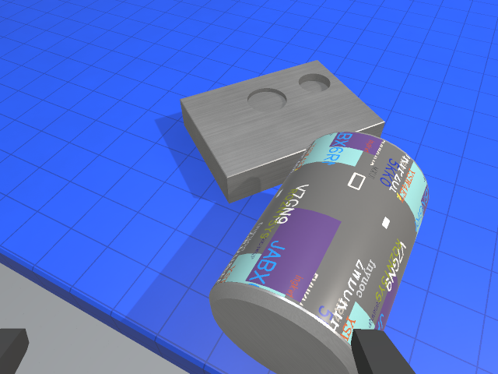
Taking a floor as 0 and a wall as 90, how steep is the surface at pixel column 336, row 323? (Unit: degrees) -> 32
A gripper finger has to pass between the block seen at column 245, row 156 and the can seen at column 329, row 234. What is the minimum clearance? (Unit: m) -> 0.019
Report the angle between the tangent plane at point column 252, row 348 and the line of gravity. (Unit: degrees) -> 0
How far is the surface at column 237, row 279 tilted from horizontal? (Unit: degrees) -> 37
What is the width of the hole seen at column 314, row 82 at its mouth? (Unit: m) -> 0.025
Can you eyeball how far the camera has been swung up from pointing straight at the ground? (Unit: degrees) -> 41
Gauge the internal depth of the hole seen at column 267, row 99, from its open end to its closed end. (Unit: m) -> 0.003
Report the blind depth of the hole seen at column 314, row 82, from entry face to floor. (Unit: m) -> 0.007
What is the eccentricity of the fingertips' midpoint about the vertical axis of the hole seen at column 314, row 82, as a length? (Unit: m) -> 0.242
